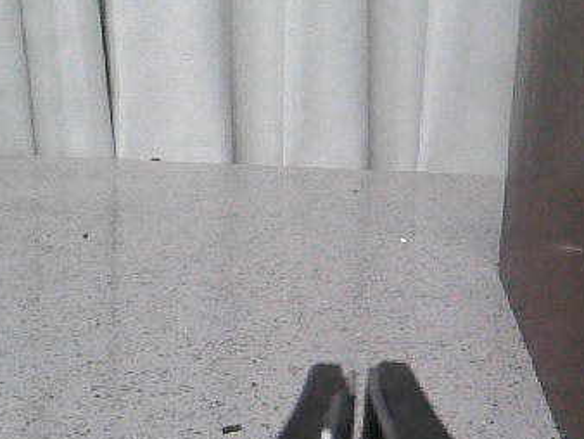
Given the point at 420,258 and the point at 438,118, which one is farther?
the point at 438,118

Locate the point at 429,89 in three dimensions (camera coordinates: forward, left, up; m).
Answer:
(0.746, -0.122, 0.116)

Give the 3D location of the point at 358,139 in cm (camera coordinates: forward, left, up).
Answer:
(76.7, -6.0, 7.3)

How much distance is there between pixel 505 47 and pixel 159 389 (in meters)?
0.480

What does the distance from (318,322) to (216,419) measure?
104 millimetres

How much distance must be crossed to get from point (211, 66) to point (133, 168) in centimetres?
11.2

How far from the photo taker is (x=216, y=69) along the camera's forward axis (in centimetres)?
75.8

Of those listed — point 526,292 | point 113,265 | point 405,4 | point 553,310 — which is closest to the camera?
point 553,310

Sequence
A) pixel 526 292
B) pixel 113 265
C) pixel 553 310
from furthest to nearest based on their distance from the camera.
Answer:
pixel 113 265, pixel 526 292, pixel 553 310

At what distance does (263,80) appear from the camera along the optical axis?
767mm

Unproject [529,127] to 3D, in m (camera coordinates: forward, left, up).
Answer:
(0.427, -0.122, 0.047)

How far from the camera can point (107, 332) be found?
0.435 metres

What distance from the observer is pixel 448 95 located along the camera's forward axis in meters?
0.745

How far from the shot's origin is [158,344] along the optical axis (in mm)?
422

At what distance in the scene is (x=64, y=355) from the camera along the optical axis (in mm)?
413

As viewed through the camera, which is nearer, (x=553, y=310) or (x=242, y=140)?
(x=553, y=310)

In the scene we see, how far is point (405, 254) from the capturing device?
0.549m

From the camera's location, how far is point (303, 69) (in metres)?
0.747

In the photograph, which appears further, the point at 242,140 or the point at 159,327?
the point at 242,140

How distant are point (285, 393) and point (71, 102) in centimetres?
48.0

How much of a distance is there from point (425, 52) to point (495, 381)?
42.2 cm

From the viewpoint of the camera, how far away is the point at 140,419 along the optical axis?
0.357 meters

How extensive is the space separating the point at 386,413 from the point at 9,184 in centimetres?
64.9
